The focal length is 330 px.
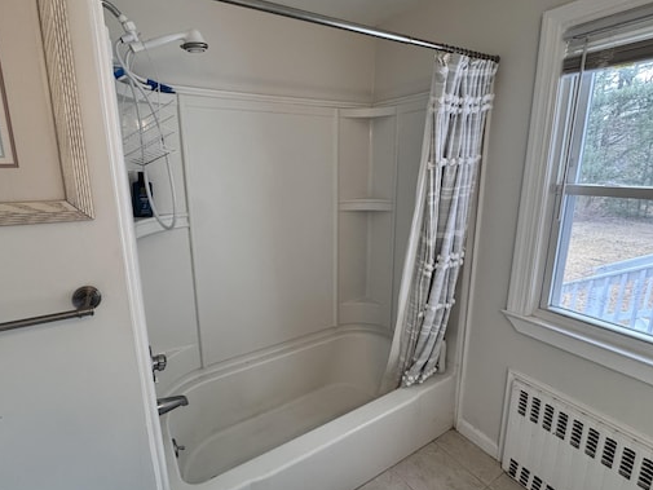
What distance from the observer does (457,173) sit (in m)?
1.51

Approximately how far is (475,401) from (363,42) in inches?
84.6

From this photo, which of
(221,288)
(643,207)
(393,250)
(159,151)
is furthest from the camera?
(393,250)

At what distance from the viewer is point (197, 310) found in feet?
5.86

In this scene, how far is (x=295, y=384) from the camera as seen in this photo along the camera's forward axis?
2.16 meters

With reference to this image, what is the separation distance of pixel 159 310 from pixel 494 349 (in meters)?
1.67

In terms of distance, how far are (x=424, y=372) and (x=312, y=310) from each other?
2.59 feet

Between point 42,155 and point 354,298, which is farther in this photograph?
point 354,298

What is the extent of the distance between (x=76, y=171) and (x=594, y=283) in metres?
1.78

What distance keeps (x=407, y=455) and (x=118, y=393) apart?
4.92ft

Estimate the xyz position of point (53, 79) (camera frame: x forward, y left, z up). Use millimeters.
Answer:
(613, 541, 328)

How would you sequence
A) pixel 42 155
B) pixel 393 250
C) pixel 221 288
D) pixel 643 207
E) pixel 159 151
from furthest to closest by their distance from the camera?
pixel 393 250 > pixel 221 288 > pixel 159 151 > pixel 643 207 > pixel 42 155

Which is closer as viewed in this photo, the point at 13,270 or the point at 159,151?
the point at 13,270

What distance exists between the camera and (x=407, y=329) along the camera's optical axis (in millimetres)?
1708

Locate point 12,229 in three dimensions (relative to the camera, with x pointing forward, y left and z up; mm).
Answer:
(635, 645, 32)

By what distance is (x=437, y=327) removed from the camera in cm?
169

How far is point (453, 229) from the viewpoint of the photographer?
1553 millimetres

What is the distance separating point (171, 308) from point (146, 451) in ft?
2.96

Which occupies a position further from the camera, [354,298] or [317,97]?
[354,298]

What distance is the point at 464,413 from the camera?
188 cm

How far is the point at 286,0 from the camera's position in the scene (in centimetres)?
166

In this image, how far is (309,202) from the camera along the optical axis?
2.05 metres

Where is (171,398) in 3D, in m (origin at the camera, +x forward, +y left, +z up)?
(1.18, 0.57, -0.56)
